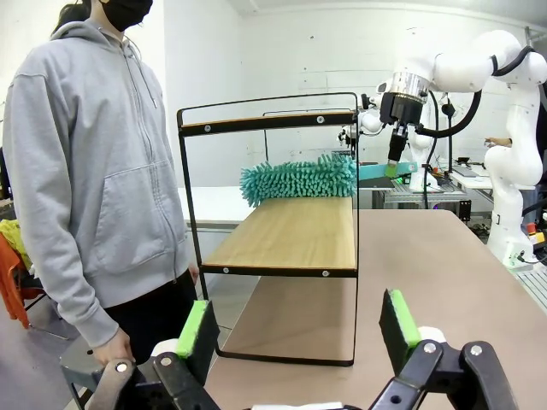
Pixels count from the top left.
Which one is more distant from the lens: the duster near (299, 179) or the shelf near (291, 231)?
The duster.

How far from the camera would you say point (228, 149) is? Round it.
Approximately 293 centimetres.

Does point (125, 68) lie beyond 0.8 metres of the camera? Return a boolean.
False

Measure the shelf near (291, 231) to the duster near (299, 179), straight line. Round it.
Approximately 24 centimetres.

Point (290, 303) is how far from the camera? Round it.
Approximately 58 centimetres.

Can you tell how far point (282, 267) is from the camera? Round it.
Approximately 37 centimetres.

